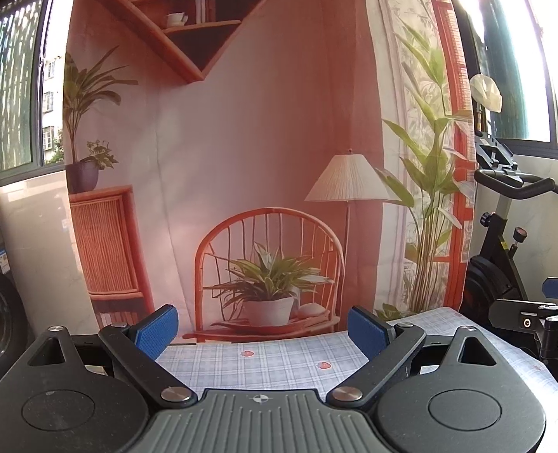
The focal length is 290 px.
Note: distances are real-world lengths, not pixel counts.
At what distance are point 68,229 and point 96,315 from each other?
498 millimetres

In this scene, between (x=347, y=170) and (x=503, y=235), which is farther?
(x=503, y=235)

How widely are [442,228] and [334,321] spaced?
0.461m

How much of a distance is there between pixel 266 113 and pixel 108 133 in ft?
1.319

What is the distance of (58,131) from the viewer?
952 mm

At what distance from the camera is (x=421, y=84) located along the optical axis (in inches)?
28.31

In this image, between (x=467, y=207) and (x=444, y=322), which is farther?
(x=467, y=207)

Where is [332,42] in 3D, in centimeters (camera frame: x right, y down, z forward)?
(15.0, -49.1, 65.2)

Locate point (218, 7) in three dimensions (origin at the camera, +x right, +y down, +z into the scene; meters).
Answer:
(-0.146, -0.572, 0.584)

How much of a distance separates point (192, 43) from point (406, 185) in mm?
695

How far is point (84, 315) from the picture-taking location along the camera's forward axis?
3.533 feet

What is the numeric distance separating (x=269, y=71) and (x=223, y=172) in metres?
0.280

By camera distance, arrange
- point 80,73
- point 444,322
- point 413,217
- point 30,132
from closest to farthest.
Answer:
point 80,73, point 444,322, point 413,217, point 30,132

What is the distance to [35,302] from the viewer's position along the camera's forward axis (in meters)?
1.017

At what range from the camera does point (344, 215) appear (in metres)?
0.767

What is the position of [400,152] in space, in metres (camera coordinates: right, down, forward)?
(0.343, -0.209, 0.753)

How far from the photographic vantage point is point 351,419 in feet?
0.164

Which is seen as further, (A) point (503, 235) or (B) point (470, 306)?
(B) point (470, 306)

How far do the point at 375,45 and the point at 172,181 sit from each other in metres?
0.670

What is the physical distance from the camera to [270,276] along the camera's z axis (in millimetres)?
771

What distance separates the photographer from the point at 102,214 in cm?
65.4

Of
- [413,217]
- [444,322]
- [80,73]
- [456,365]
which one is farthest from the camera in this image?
[413,217]

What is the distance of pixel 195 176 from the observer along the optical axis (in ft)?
2.235
